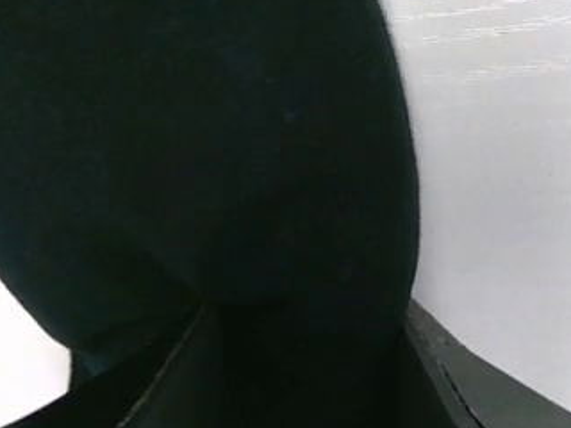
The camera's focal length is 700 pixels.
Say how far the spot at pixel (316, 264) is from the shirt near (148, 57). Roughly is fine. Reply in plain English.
The 3D distance between the spot at pixel (316, 264) and the shirt near (148, 57) comes to 5 cm.
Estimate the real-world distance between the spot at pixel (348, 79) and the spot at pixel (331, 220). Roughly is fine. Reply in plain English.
The straight-line distance between the spot at pixel (348, 79) and the spot at pixel (331, 220) is 3 cm.
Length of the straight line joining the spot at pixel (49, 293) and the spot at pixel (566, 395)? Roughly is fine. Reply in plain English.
The spot at pixel (49, 293) and the spot at pixel (566, 395) sit about 12 cm from each other.
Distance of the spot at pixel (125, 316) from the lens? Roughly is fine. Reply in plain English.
Seen from the camera, the spot at pixel (125, 316) lies at a depth of 16 cm.
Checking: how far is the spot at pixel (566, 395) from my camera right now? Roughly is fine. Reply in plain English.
The distance from the camera to the spot at pixel (566, 395) is 16 cm.
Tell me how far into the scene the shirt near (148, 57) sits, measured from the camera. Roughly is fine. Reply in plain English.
The depth at the shirt near (148, 57) is 14 cm.
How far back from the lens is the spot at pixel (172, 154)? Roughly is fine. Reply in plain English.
Relative to the camera, the spot at pixel (172, 154) sits at a depth of 15 cm.
